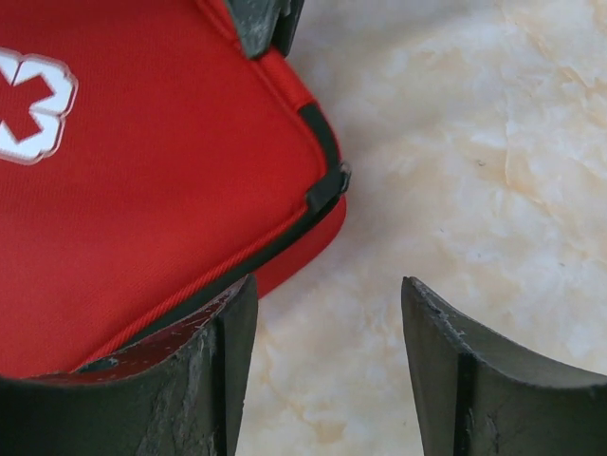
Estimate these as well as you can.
Question: Where along the depth axis is the surface at (224, 117), counting from the camera? (Unit: mm) Number only.
Answer: 198

Question: Who's closer to the camera, the surface at (288, 346) or the surface at (156, 184)?
Answer: surface at (156, 184)

Question: The surface at (413, 121) or the surface at (249, 34): which one is farther away from the camera?
Answer: surface at (413, 121)

Question: What's the distance between the surface at (413, 121) and the surface at (233, 150)? (Unit: mm) Number only.
Answer: 152

Question: How far back from the lens is the surface at (439, 332)? (Unit: mm) Number only.
Answer: 94

